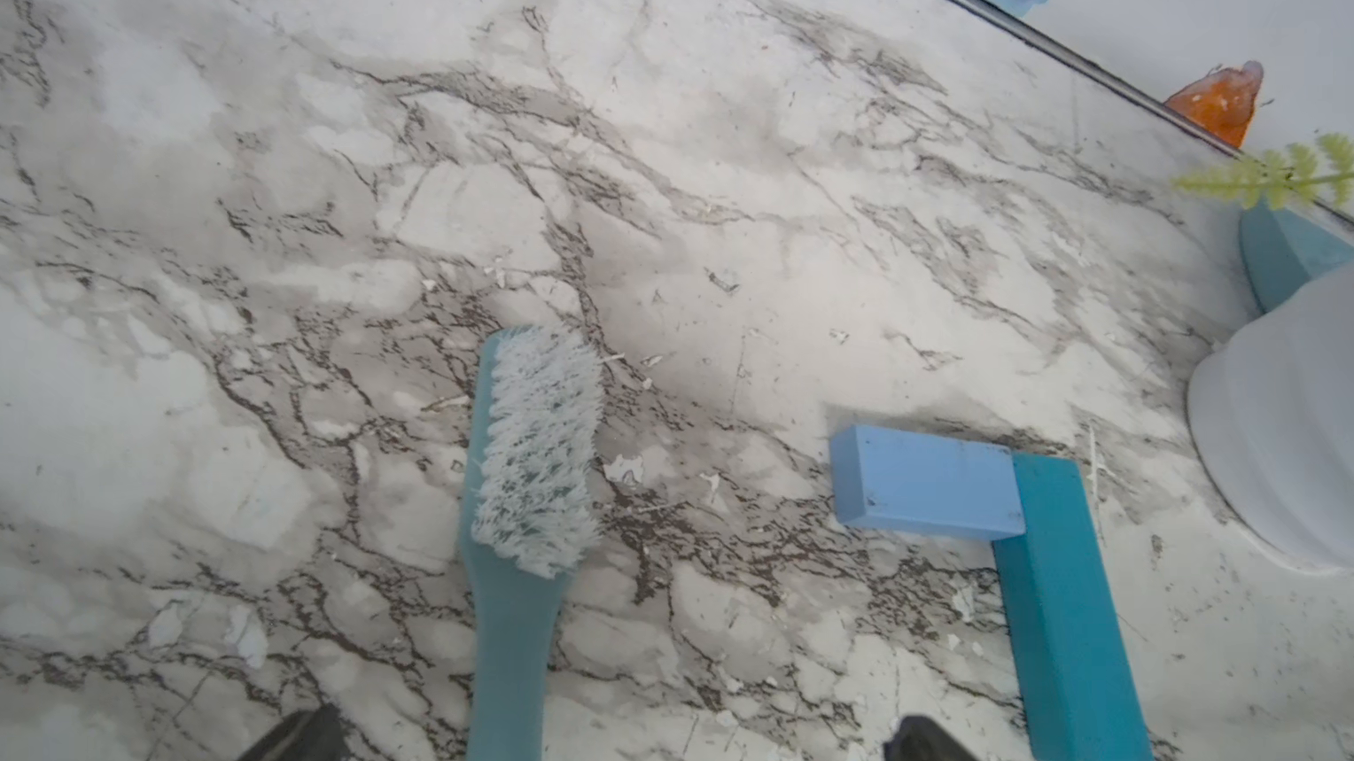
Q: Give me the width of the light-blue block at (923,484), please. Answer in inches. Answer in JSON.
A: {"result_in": 1.2}
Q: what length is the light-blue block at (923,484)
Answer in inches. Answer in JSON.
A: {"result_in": 2.5}
